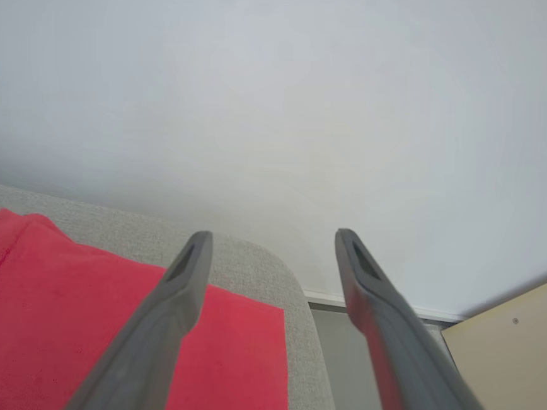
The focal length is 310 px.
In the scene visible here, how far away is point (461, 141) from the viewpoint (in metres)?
0.39

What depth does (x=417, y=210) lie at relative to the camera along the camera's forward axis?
1.517 ft

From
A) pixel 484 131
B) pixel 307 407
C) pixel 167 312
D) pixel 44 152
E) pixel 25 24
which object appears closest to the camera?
pixel 167 312

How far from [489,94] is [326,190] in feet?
0.73

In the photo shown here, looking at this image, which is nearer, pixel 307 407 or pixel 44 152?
pixel 307 407

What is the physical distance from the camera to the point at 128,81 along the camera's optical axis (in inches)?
11.24

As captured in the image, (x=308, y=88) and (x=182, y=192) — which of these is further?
(x=182, y=192)

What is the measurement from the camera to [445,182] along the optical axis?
17.10 inches

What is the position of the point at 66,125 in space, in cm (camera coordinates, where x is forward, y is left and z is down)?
(30.7, 19.9, -7.6)

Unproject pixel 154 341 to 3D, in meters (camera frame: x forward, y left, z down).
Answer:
(0.066, 0.026, 0.030)

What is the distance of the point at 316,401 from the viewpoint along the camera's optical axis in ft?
0.73

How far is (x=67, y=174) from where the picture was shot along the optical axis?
13.48 inches

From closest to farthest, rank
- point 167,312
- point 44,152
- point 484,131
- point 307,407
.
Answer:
point 167,312 → point 307,407 → point 44,152 → point 484,131

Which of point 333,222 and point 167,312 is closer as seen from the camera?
point 167,312

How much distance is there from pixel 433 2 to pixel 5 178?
47.0 cm

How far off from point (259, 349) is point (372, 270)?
175 mm

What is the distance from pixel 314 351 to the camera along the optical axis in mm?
258

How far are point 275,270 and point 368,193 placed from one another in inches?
7.06

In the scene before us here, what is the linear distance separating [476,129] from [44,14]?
0.46m

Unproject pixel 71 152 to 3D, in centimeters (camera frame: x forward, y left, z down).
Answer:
(32.6, 20.7, -5.3)

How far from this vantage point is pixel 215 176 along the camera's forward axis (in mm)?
361

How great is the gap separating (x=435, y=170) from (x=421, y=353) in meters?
0.41

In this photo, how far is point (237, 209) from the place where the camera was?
0.40 meters
